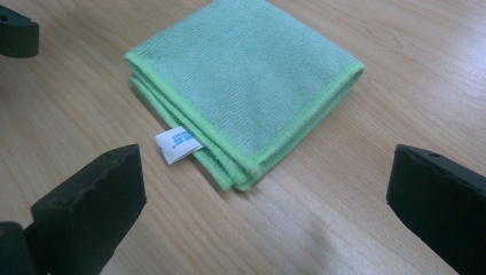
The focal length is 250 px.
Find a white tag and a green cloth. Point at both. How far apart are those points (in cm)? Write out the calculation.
White tag: pixel (178, 143), depth ≈ 15.2 cm
Green cloth: pixel (242, 77), depth ≈ 16.6 cm
Offset in the image plane ≈ 5.9 cm
Depth offset = 16.6 - 15.2 = 1.4 cm
Total distance = √(offset in the image plane² + depth offset²) = √(5.9² + 1.4²) = 6.1 cm
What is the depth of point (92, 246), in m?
0.06
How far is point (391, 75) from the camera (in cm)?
19.3
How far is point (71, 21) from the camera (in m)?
0.23
